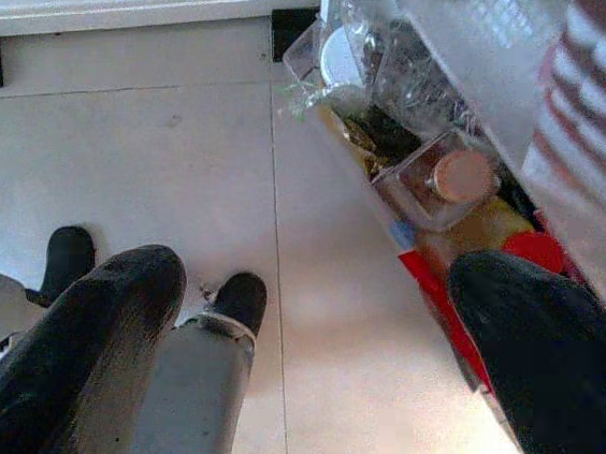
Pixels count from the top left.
[request] Can you tell if the point at (460, 362) is more than 30 centimeters away from the camera?
[reply] Yes
[request] Which of the point at (357, 418) and the point at (44, 324) is at the greater distance from the camera?
[reply] The point at (357, 418)
[request] what depth is the point at (501, 302) at
Round it.
[reply] 8 centimeters
[request] Give me the depth of the point at (72, 172). Round it.
[reply] 65 centimeters
[request] please estimate depth for the point at (273, 54)
Round it.
[reply] 62 centimeters
